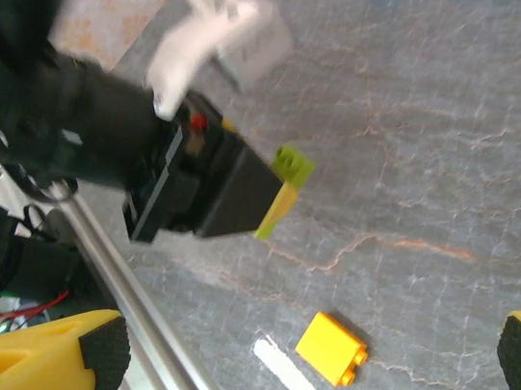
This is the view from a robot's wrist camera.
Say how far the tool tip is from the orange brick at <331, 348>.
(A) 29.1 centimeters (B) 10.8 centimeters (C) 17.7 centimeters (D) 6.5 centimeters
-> C
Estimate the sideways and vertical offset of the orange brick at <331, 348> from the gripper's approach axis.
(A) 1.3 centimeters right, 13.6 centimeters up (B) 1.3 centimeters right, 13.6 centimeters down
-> B
